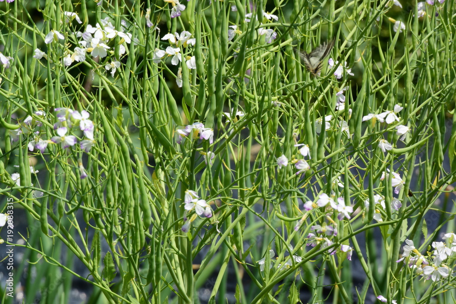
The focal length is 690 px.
<question>Is the white flower at (436, 270) nearer to the camera than the vertical seed pod at (199, 44), or the other way round?
(1) the white flower (2) the vertical seed pod</question>
<answer>(2) the vertical seed pod</answer>
<question>Range to the white butterfly?
(1) 60 cm (2) 130 cm (3) 88 cm</question>
<answer>(1) 60 cm</answer>
<question>Can you tell how far the point at (111, 32) is from the camera?
(1) 250 cm (2) 122 cm (3) 60 cm</question>
<answer>(3) 60 cm</answer>
<question>Quick one: depth of the cluster of white flower at (90, 42)?
(1) 39 cm (2) 95 cm (3) 61 cm (4) 146 cm</question>
<answer>(3) 61 cm</answer>
